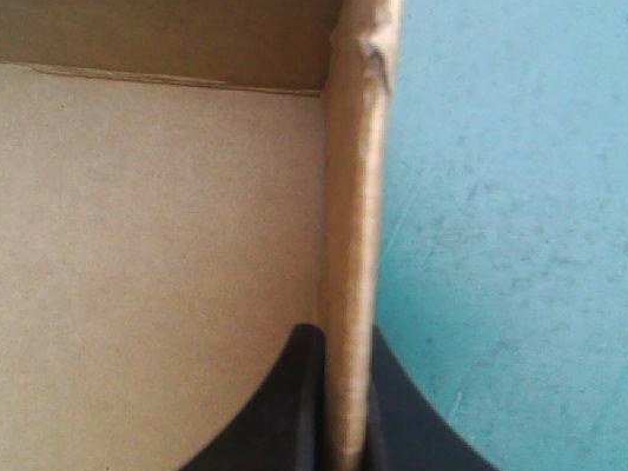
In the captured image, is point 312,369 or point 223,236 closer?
point 312,369

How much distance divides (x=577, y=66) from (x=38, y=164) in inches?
6.21

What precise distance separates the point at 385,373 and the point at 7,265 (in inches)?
5.05

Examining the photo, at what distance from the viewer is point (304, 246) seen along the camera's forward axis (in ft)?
0.555

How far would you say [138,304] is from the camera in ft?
0.570

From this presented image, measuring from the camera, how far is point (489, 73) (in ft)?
0.546

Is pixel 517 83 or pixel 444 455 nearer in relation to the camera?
pixel 444 455

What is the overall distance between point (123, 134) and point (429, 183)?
0.089m

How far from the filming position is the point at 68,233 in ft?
0.567

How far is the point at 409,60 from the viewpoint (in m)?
0.168

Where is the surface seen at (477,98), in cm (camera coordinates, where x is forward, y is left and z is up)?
(16.7, -4.8, 4.0)

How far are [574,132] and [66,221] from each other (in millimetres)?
149

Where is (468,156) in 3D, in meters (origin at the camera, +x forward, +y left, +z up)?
(0.168, -0.045, 0.023)

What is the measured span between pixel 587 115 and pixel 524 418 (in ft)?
0.296

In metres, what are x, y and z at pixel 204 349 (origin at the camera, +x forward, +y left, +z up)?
(0.174, 0.032, -0.033)

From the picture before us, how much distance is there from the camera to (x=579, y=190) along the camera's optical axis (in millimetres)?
167

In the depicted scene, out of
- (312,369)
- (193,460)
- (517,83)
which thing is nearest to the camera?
(193,460)

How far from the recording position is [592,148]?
166 mm

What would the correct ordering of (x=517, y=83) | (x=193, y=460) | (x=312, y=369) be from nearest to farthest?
(x=193, y=460)
(x=312, y=369)
(x=517, y=83)

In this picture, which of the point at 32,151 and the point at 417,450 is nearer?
the point at 417,450

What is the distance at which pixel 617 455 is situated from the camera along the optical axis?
17.2 centimetres

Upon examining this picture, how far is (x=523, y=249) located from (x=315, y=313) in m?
0.064

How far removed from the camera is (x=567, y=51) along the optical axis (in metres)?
0.164
